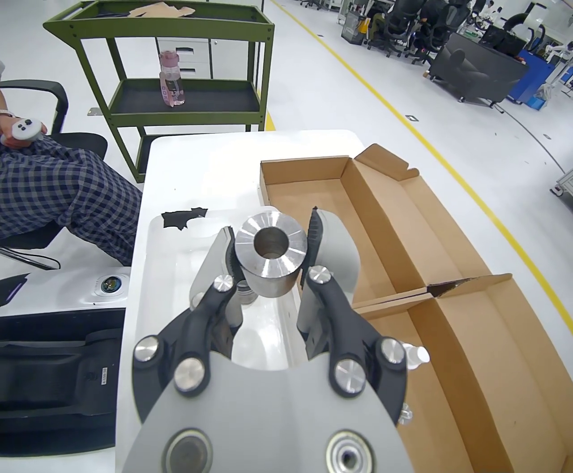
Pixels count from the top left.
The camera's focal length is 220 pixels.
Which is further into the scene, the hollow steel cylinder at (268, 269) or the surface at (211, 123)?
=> surface at (211, 123)
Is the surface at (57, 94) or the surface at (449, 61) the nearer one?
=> surface at (57, 94)
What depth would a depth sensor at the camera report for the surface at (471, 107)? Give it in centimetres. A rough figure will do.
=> 241
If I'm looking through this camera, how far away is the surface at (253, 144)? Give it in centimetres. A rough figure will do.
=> 58
